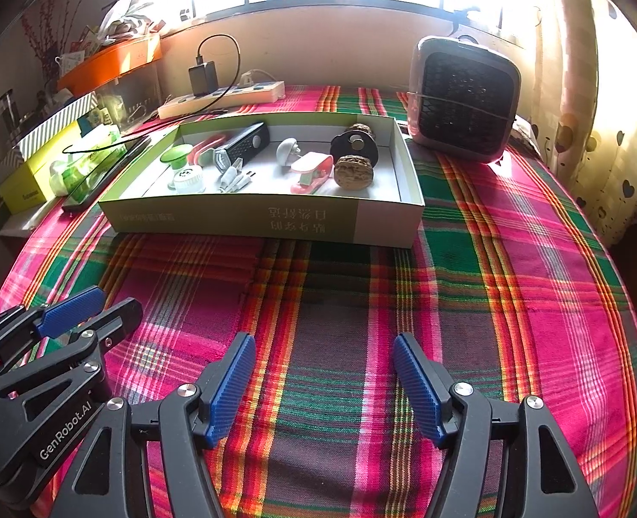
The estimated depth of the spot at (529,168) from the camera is 26.3 cm.
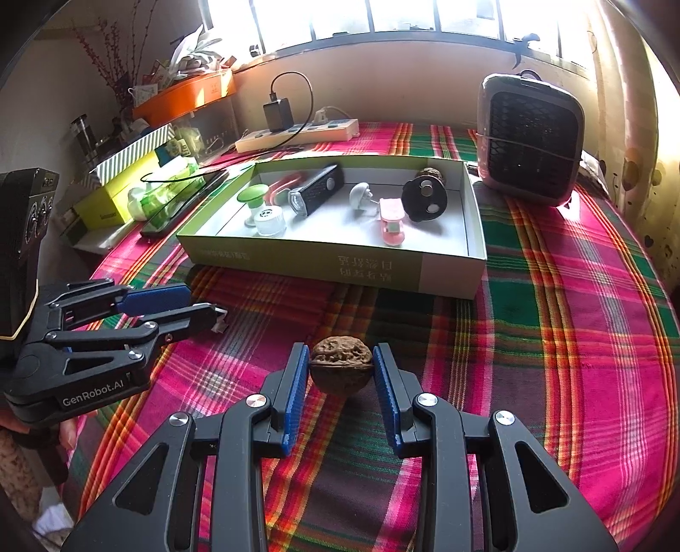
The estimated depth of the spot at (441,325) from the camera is 14.7 cm.
